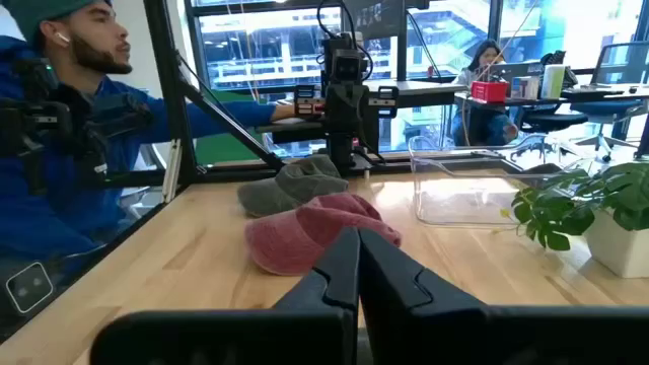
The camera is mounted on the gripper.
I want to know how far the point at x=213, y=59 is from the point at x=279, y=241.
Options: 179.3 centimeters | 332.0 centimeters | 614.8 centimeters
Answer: 332.0 centimeters
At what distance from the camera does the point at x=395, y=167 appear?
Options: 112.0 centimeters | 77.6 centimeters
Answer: 77.6 centimeters
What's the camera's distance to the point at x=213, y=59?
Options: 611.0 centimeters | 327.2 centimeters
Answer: 327.2 centimeters
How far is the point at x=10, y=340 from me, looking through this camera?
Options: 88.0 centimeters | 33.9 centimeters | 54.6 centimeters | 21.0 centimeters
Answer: 33.9 centimeters
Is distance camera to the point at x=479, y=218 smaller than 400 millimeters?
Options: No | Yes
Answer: No
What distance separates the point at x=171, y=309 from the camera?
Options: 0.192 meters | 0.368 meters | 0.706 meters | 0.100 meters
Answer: 0.368 meters
